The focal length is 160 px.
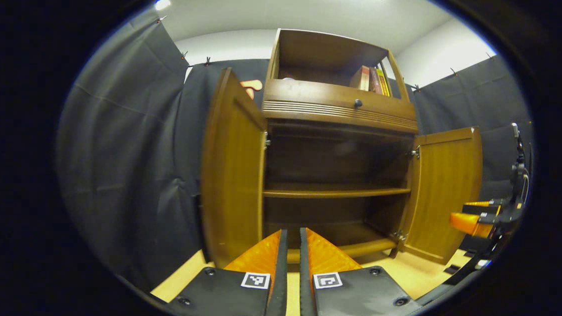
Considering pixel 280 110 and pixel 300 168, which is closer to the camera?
pixel 280 110

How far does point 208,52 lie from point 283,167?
1.482 meters

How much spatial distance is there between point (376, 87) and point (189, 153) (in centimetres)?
111.1

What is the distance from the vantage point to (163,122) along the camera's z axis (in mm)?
737

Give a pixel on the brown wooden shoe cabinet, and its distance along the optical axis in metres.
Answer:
(338, 100), 0.432 metres

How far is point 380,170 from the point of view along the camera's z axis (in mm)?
683

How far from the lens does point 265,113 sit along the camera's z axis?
42.3 cm

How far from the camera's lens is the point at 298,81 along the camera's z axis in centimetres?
43.7

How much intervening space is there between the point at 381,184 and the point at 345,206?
279 mm

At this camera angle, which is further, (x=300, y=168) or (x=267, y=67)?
(x=267, y=67)

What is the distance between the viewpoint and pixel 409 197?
436 millimetres

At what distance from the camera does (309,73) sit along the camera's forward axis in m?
0.824

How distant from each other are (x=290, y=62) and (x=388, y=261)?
1278 mm

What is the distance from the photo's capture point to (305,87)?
1.423 ft

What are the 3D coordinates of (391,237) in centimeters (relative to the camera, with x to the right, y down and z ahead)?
(45.7, 38.7, 47.3)

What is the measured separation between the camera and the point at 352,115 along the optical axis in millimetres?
430

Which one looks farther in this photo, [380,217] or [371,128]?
[380,217]

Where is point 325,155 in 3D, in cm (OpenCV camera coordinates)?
(22.5, -1.4, 78.7)
